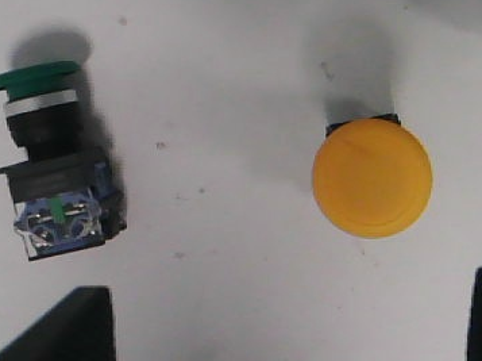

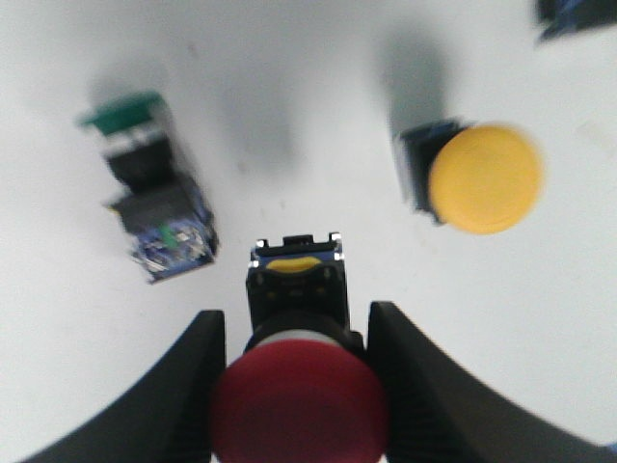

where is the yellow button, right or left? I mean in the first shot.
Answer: right
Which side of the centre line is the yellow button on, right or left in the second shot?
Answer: right
